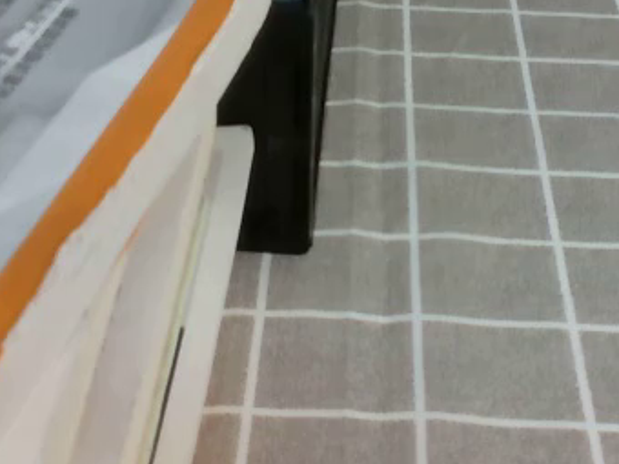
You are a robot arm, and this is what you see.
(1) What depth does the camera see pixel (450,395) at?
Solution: 324 millimetres.
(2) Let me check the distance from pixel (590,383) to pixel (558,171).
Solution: 105 millimetres.
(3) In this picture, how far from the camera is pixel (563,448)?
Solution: 311 millimetres.
